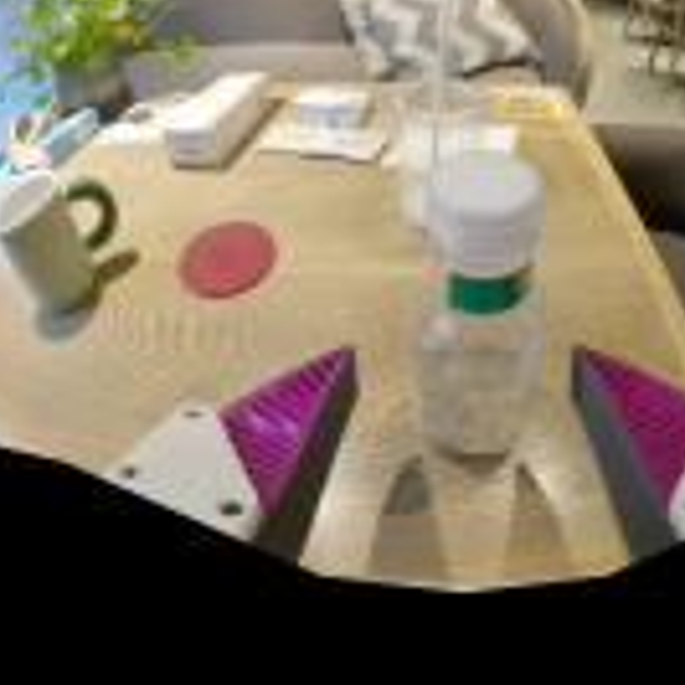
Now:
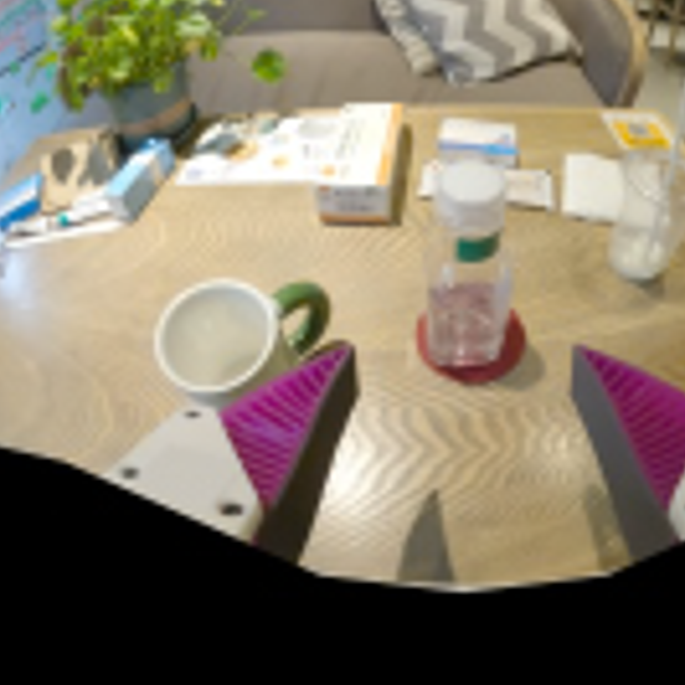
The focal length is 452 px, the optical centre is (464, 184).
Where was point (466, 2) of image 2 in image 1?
[419, 8]
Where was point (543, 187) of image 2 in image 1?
[372, 144]
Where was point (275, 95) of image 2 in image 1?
hidden
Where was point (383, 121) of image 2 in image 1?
[240, 86]
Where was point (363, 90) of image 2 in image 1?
hidden
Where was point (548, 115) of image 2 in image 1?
hidden
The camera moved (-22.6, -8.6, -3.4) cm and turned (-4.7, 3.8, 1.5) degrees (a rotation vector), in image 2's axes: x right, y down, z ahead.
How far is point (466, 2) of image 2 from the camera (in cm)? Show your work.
Match in image 1: (419, 8)
Lens distortion: too large to triangulate
Depth by eye ≈ 121.3 cm
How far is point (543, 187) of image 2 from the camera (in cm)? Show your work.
Match in image 1: (372, 144)
Lens distortion: small
With the camera's turn undone = (372, 144) rotated by (4.7, -3.8, -1.5) degrees = (338, 108)
Parallax in x = 338 - 543 = -205 px
Pixels from centre = 338 - 464 = -126 px
Depth = (focal length * move right - pixels from centre * move ahead) / parallax = (452 * (-22.6) - (-126) * (-3.4)) / (-205) = (-10215.2 - 428.4) / (-205) = -10643.6 / (-205) = 51.9 cm
